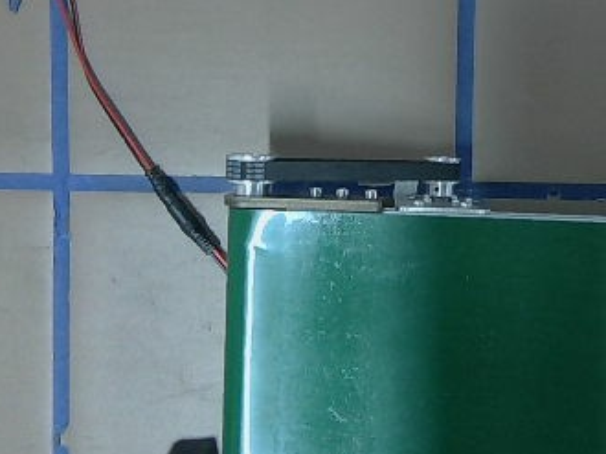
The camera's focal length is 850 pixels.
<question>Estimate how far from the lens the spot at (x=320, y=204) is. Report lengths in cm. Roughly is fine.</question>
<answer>Around 44 centimetres.</answer>
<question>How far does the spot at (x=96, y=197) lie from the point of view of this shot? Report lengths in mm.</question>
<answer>Around 525 millimetres.</answer>
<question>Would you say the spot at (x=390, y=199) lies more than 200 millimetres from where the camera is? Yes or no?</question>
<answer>Yes.</answer>
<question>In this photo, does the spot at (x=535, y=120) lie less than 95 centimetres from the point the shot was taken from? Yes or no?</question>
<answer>Yes.</answer>
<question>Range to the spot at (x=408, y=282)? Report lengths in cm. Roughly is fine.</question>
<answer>Around 43 centimetres.</answer>
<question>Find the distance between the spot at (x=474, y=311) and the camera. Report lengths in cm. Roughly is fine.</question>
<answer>Around 43 centimetres.</answer>
